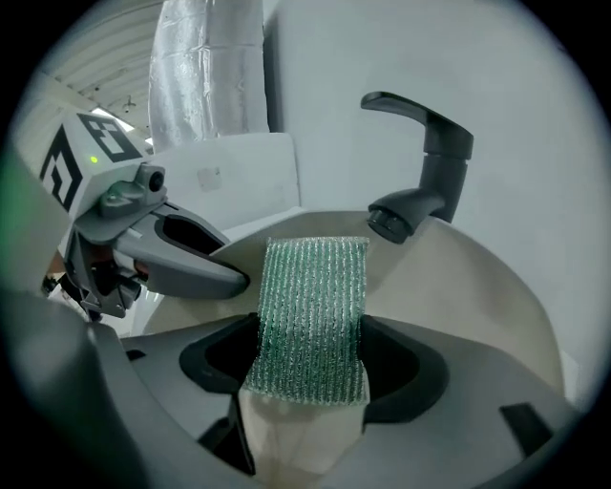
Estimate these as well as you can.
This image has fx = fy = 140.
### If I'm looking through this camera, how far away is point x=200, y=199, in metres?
0.316 metres.

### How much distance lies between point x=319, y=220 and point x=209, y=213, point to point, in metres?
0.354 metres.

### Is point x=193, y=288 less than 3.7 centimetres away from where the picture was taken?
No.

